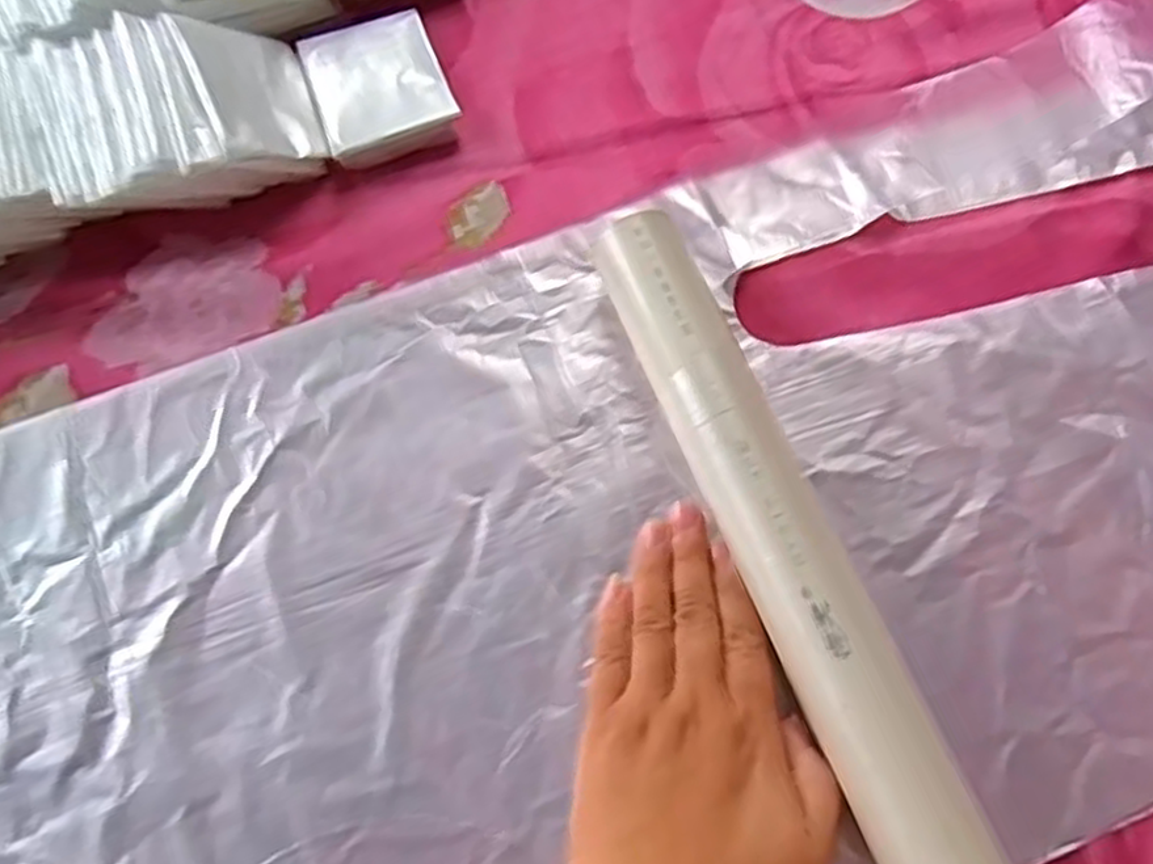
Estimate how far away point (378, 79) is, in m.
0.449
